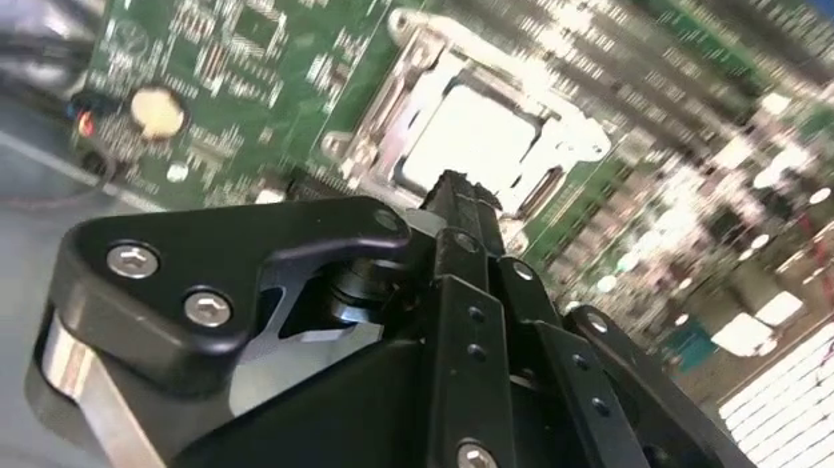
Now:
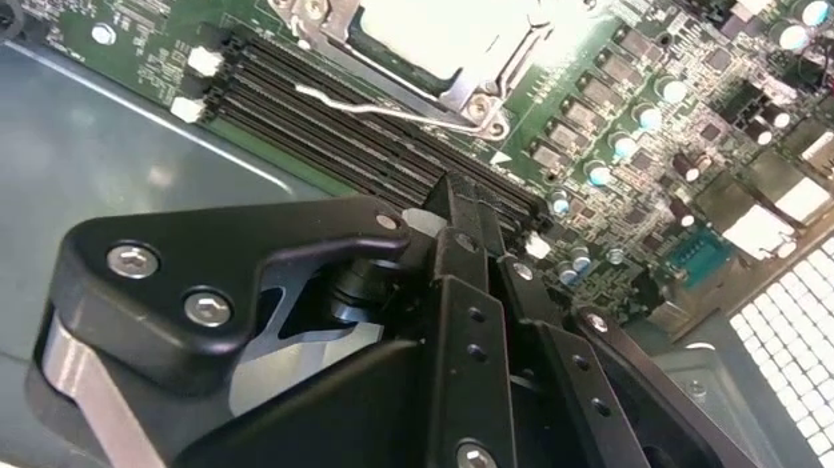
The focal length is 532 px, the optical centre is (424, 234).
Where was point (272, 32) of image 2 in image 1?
[324, 172]
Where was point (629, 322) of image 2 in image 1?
hidden
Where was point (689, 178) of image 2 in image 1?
[682, 285]
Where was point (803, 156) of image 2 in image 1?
[779, 270]
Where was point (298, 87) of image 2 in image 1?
hidden
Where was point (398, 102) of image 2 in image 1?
hidden
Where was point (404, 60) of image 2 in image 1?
hidden
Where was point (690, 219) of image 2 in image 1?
[683, 317]
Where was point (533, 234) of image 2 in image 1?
hidden
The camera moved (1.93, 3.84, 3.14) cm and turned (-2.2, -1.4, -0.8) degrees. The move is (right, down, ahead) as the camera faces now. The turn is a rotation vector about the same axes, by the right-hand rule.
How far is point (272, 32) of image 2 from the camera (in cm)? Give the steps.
In image 1: (324, 172)
Lens distortion: small
With the camera's turn undone = (324, 172) rotated by (2.2, 1.4, 0.8) degrees = (338, 150)
Parallax in y = 150 - 32 = 118 px
Pixels from centre = 150 - 234 = -84 px
Depth = (focal length * move down - pixels from centre * move ahead) / parallax = (532 * 3.84 - (-84) * 3.14) / 118 = (2042.88 - (-263.76)) / 118 = 2306.64 / 118 = 19.5 cm
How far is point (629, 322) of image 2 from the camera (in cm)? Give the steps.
In image 1: hidden, so can't triangulate
Depth ≈ 26.0 cm
